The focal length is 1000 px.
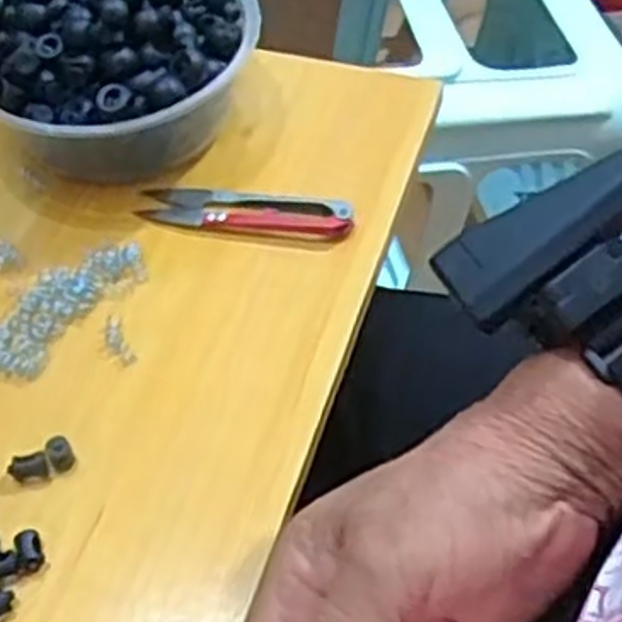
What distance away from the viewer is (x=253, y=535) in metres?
0.38

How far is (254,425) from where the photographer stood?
1.343 feet

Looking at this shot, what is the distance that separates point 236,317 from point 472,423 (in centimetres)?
15.5

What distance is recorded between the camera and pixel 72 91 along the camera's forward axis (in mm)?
442

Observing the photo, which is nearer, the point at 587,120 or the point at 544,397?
the point at 544,397

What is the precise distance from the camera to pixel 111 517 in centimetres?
38.5

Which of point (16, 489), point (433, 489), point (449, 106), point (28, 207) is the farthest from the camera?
point (449, 106)

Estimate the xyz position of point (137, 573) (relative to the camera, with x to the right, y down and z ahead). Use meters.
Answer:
(-0.065, 0.098, 0.375)

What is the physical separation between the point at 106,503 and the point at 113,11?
0.739ft

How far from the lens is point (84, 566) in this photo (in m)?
0.37

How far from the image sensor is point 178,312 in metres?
0.44

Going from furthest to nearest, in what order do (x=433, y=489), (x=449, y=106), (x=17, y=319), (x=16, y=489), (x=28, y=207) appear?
(x=449, y=106) → (x=28, y=207) → (x=17, y=319) → (x=16, y=489) → (x=433, y=489)

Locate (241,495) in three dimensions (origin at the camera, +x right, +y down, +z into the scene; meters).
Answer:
(-0.027, 0.072, 0.392)

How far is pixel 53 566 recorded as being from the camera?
372 mm

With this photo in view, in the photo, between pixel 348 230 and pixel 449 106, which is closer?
pixel 348 230

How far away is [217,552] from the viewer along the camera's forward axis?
38.0 cm

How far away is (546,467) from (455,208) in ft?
2.35

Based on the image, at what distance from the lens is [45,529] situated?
0.38m

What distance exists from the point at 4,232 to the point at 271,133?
0.464 ft

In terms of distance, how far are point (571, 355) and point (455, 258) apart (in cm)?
4.6

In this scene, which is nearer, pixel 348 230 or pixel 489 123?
pixel 348 230

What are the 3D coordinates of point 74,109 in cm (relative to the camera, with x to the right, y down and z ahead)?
(-10.5, -8.9, 43.8)

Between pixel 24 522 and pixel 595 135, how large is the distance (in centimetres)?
64.1
